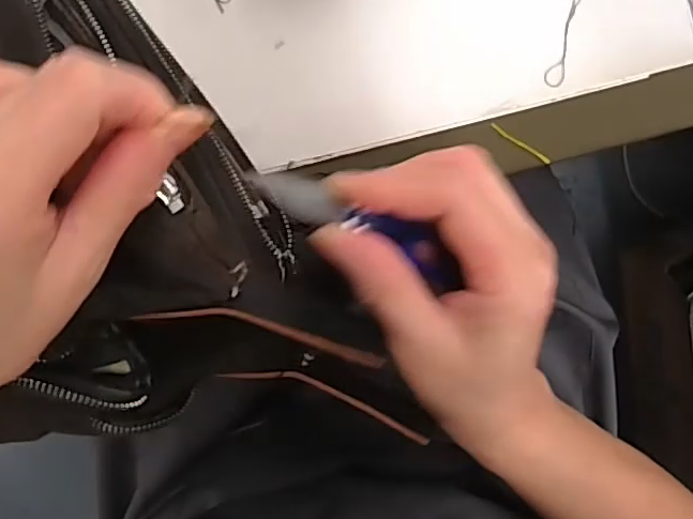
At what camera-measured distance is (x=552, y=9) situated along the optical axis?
0.806 feet

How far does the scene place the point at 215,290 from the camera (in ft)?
0.69

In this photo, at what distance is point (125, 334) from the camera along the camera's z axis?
256 millimetres

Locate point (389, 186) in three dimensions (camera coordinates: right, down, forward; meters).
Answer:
(0.014, -0.024, 0.215)

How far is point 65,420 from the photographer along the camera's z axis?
261 mm

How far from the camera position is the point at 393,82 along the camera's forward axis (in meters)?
0.26

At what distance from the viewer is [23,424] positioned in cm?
25.8

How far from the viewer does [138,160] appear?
6.73 inches

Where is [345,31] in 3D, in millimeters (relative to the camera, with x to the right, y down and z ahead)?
(1, -90, 252)

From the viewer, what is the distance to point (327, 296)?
25.8cm

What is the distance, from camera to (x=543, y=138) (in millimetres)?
258

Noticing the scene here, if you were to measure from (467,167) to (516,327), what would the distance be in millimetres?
57

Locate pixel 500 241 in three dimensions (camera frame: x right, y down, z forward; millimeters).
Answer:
(51, -5, 213)
